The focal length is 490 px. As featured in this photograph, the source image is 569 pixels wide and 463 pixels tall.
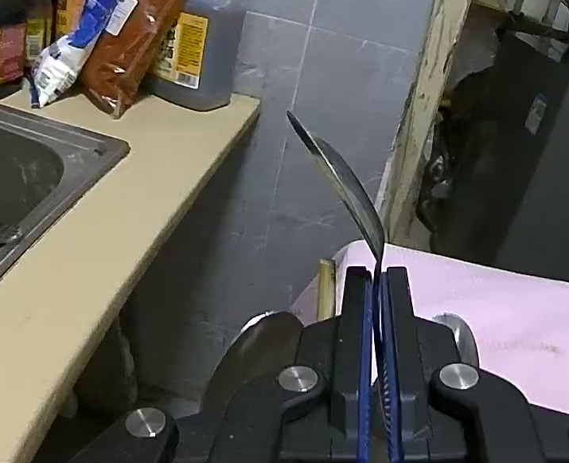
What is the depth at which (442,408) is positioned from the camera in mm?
75

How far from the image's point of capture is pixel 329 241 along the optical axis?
2.626 feet

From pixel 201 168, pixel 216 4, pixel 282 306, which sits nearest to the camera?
pixel 201 168

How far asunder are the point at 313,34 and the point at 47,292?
0.484m

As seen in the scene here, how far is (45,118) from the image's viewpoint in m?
0.516

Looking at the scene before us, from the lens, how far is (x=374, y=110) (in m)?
0.670

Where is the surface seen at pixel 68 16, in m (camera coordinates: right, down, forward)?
(-0.320, -0.285, 0.601)

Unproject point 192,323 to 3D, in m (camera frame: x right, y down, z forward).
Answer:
(-0.186, 0.185, 0.959)

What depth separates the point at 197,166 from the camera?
0.500 metres

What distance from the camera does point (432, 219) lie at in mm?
1795

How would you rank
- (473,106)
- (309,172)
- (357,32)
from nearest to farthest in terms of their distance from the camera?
(357,32) < (309,172) < (473,106)

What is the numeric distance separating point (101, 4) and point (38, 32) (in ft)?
0.342

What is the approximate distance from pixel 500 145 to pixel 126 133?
3.484 ft

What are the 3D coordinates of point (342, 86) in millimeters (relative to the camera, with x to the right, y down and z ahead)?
(79, -201, 659)

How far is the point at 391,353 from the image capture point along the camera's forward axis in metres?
0.090

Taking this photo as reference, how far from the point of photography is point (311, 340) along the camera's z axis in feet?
0.321

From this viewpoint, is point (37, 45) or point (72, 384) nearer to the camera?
point (72, 384)

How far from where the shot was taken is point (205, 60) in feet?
1.884

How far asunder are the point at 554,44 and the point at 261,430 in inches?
58.61

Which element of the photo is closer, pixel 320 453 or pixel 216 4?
pixel 320 453

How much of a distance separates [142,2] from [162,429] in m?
0.564

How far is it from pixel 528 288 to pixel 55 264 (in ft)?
1.306

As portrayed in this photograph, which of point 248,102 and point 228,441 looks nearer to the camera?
point 228,441
